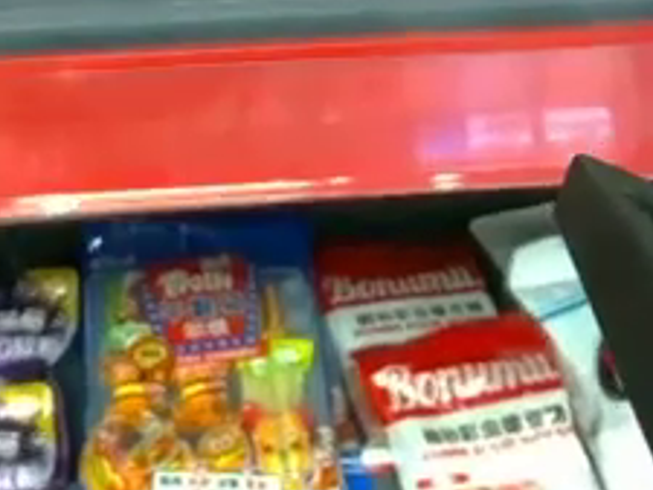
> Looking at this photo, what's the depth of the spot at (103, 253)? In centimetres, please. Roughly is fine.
roughly 66 centimetres
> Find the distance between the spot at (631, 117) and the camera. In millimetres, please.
roughly 260 millimetres
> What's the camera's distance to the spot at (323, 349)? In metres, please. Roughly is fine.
roughly 0.66 metres
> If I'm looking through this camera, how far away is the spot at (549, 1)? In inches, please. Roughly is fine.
roughly 10 inches
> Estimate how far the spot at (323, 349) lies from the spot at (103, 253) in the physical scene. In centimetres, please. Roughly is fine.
roughly 17 centimetres
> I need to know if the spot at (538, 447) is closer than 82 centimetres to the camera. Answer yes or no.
yes
